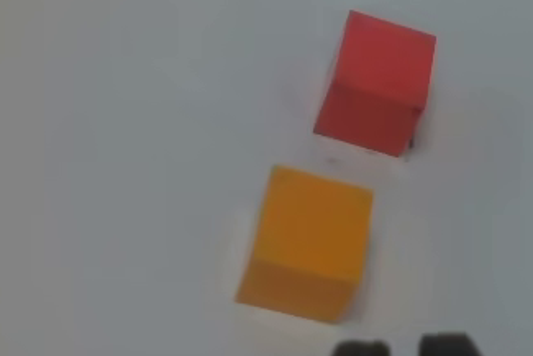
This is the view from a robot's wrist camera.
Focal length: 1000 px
<question>If the image were cropped to keep only x >= width / 2, would the red block near x=376, y=102 be cut out?</question>
<answer>no</answer>
<question>If you read the image row by row starting at the top edge, which of the small orange matte cube near x=314, y=227 or the red block near x=376, y=102 comes up first?</question>
<answer>the red block</answer>
